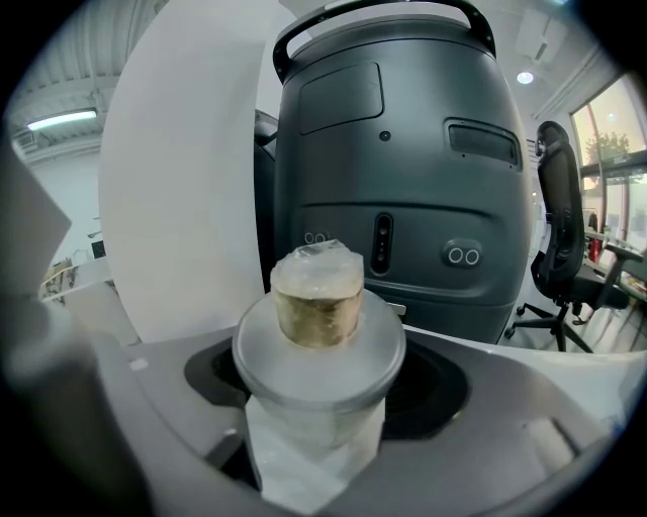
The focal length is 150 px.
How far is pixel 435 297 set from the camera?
0.197 meters

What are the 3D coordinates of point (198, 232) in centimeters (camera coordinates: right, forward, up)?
(-19.6, 19.9, 3.4)

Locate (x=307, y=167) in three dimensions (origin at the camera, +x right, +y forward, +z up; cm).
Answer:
(-2.9, 25.6, 16.0)

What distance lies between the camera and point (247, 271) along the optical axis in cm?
28.0

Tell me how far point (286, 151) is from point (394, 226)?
10.07 inches

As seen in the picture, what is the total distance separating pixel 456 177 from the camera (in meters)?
0.150

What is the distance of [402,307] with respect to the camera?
0.224 metres

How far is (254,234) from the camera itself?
0.280 meters

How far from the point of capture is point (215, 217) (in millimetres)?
217

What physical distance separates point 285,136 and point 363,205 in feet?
0.737

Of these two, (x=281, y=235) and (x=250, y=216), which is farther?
(x=281, y=235)

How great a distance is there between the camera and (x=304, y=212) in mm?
282

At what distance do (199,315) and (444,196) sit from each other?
420 mm

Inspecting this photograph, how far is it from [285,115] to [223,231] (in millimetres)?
277

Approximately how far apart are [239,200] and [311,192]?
0.432ft

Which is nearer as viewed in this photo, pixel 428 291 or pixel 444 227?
pixel 444 227

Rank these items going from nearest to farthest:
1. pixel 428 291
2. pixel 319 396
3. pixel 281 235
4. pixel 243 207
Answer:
pixel 319 396
pixel 428 291
pixel 243 207
pixel 281 235

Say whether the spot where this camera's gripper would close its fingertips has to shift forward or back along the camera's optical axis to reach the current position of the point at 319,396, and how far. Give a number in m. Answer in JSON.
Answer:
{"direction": "back", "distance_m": 0.052}

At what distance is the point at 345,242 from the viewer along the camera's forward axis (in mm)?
252

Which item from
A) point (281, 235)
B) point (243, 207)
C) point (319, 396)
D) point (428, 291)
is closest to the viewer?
point (319, 396)

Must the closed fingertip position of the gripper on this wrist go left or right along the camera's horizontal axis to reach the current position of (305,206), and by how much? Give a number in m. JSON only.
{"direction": "left", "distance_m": 0.027}

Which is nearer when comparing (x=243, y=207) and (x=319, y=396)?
(x=319, y=396)

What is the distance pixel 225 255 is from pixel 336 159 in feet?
0.819

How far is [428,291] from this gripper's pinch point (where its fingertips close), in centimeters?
19.0

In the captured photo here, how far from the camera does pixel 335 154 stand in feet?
0.735

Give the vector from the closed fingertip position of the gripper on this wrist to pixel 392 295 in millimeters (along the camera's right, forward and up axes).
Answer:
(118, 123, -13)

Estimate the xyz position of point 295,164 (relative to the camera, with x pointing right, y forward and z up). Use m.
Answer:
(-0.054, 0.269, 0.176)
